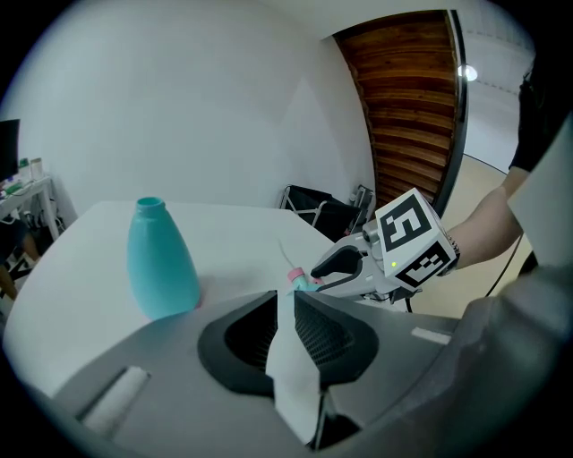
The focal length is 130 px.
Need depth of the point at (309, 264) from the camera. Tell me briefly. 32.9 cm, roughly.
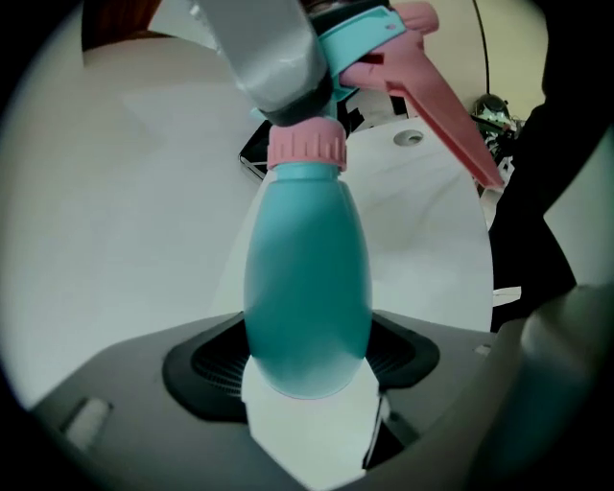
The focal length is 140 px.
Need depth of the point at (204, 245) from the camera. Tell me briefly. 95.5 cm, roughly.
